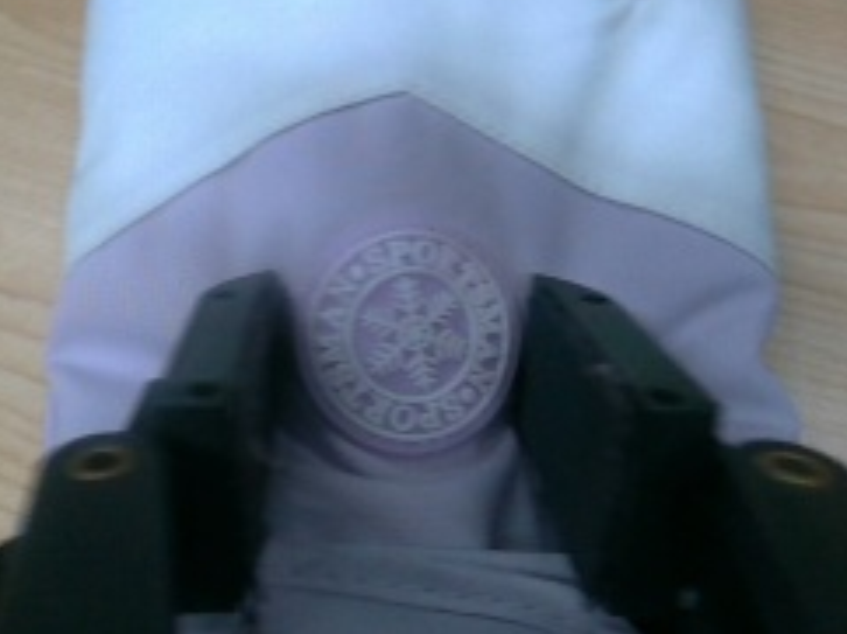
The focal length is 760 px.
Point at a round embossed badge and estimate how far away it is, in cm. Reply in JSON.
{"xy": [411, 313], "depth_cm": 9.1}
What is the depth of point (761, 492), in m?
0.063
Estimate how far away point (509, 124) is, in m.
0.101
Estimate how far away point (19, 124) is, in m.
0.156
